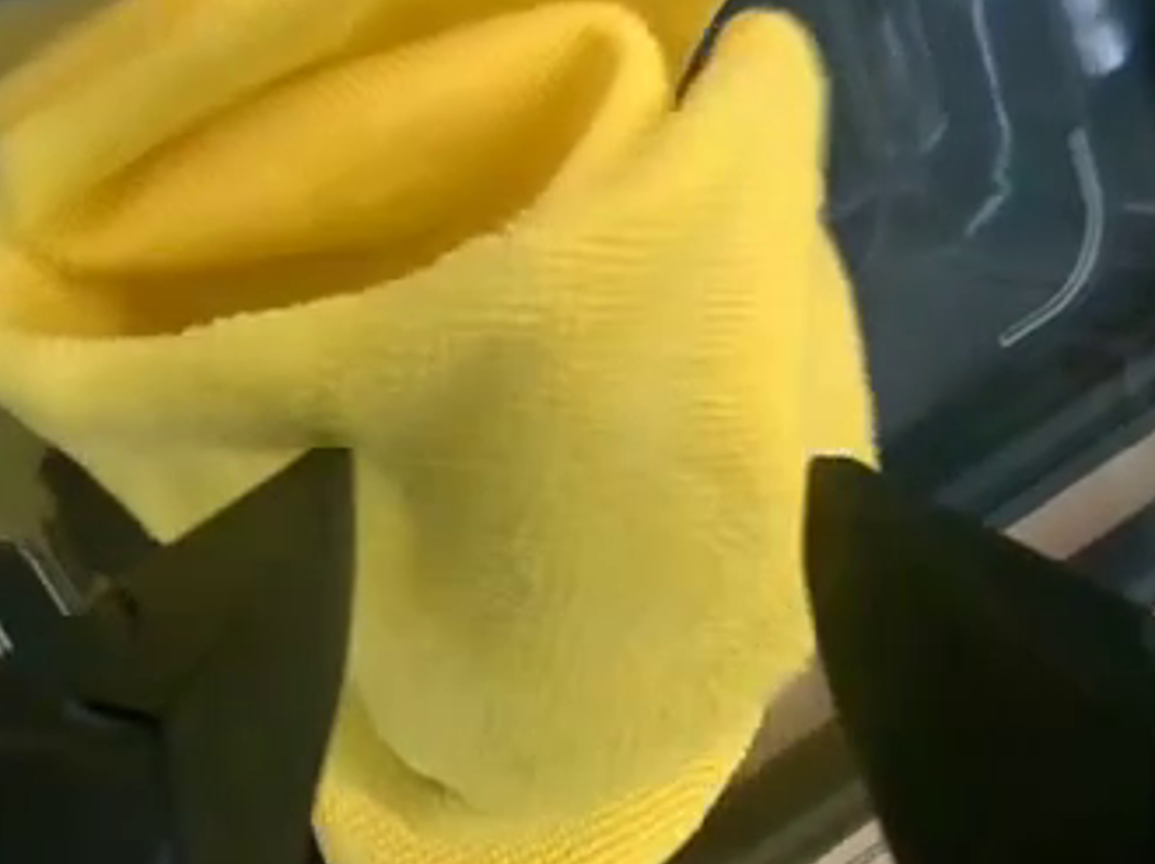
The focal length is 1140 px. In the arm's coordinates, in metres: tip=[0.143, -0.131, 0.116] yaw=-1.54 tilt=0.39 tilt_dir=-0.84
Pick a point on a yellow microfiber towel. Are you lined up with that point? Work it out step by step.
Yellow microfiber towel: pixel (481, 264)
Spot straight below the gripper: (597, 491)
Gap right in the image ≈ -0.014 m
Gap up in the image ≈ 0.022 m
Image right, in the arm's axes = (cos(yaw), sin(yaw)) = (cos(-1.54), sin(-1.54)) = (0.031, -1.000)
Image up, in the arm's axes = (-sin(yaw), cos(yaw)) = (1.000, 0.031)
Move = gap right · image right + gap up · image up = -0.014 · (0.031, -1.000) + 0.022 · (1.000, 0.031) = (0.022, 0.015) m
New position = tip + move = (0.143, -0.131) + (0.022, 0.015) = (0.165, -0.116) m
Length of the move = √(0.022² + 0.015²) = 0.027 m
Lined up (within 0.02 m)? 0.027 ≥ 0.02, so no
